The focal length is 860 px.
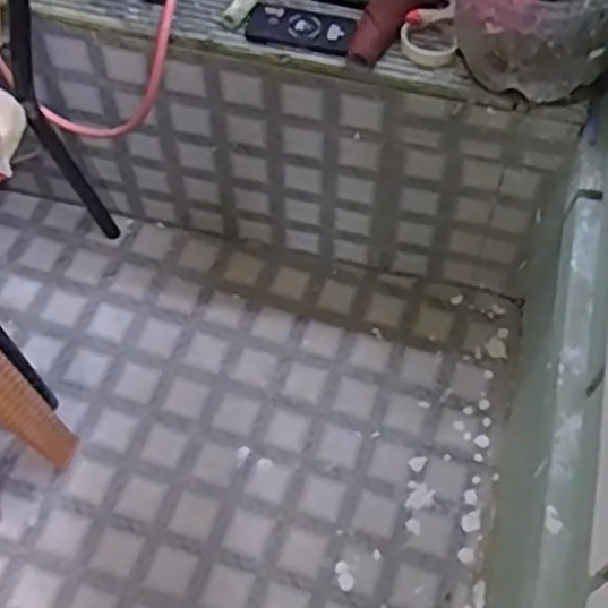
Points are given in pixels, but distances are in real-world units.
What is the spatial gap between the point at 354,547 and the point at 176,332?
0.54m

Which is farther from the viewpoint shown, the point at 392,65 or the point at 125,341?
the point at 125,341

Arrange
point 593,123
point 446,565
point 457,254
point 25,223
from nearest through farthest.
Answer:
point 593,123 < point 446,565 < point 457,254 < point 25,223

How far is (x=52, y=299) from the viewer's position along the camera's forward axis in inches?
67.91

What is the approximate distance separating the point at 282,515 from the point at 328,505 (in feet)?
0.27

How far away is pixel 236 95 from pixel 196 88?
0.07 metres

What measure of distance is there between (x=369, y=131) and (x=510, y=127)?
0.754ft

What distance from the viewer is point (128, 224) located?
5.900 feet

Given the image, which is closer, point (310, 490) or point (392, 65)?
point (392, 65)

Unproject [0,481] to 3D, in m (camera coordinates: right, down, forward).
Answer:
(-0.533, 0.313, 1.551)

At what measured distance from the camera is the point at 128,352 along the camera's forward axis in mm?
1682

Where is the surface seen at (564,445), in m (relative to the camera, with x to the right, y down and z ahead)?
(0.314, 0.171, 1.026)

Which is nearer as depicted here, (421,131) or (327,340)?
(421,131)

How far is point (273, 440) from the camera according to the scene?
1578mm

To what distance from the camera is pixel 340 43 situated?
1.31 metres

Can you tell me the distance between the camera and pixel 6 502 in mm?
1529

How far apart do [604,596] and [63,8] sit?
1.15m

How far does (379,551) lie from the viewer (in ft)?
4.86

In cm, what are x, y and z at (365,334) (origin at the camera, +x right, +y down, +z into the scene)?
(12.0, 6.0, 168.5)

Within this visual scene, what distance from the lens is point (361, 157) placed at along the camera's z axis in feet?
4.79

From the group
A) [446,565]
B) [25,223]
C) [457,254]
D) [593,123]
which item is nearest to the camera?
[593,123]

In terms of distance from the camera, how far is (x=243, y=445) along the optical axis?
62.18 inches

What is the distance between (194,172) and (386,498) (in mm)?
702
